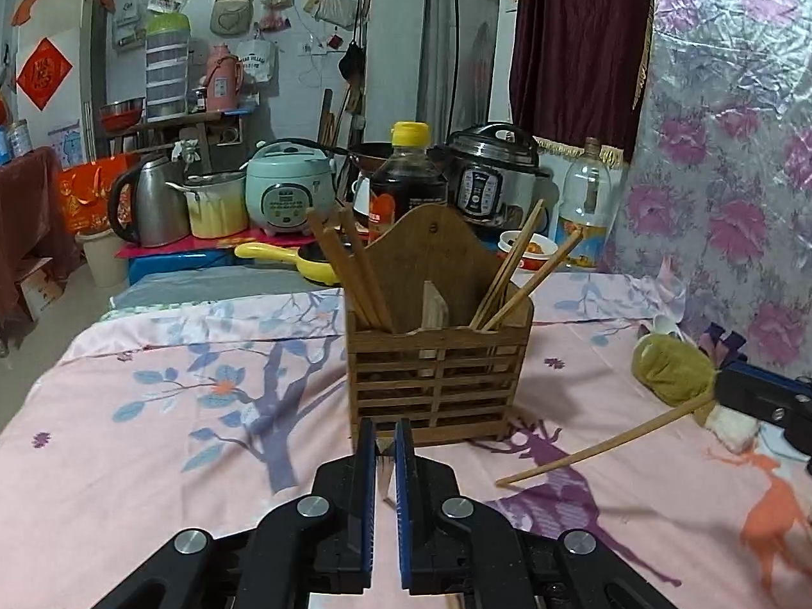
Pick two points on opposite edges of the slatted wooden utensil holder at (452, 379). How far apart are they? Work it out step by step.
Actual size ≈ 20.1 cm
Opposite edges: (422, 444), (453, 211)
Size in the image = √((453 - 422)² + (444 - 211)²) = 235 px
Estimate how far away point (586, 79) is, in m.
0.712
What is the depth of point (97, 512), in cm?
23.3
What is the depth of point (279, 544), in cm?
6.7
